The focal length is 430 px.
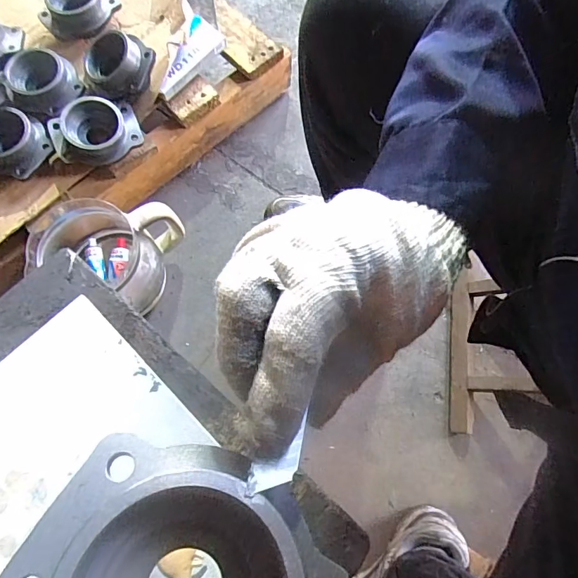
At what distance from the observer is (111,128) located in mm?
665

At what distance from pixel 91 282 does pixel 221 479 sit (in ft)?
1.141

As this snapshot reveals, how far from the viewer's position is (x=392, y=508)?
655 mm

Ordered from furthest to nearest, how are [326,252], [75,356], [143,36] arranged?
[143,36]
[75,356]
[326,252]

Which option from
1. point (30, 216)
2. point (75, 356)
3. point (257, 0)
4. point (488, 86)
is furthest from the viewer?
point (257, 0)

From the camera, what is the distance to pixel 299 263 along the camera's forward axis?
0.168m

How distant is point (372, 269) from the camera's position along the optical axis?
17.1 centimetres

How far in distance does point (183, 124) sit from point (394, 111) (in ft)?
1.768

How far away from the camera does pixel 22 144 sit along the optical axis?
2.053 ft

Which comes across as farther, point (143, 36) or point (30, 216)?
point (143, 36)

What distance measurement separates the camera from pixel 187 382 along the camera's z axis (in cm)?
42.9

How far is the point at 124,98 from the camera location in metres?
0.671

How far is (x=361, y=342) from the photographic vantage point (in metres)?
0.185

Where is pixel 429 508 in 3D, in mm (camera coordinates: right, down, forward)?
(204, 319, 634)

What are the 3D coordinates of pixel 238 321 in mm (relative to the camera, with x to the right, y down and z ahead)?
(-20, 13, 168)

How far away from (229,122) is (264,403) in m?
0.734

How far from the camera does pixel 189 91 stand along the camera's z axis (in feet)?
2.332

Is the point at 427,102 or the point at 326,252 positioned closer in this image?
the point at 326,252

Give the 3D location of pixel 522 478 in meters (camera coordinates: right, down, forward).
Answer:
(0.358, 0.290, 0.667)

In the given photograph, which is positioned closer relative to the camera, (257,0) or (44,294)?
(44,294)

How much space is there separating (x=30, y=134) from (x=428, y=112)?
24.59 inches

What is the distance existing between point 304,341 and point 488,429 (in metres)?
0.648

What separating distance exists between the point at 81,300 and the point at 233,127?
1.689 feet
